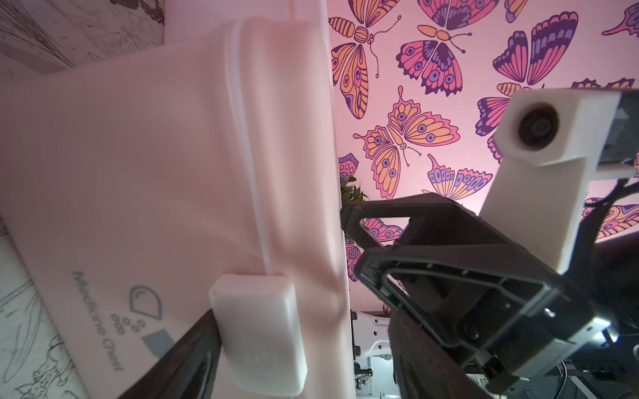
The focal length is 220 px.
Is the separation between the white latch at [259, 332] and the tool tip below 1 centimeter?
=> Nope.
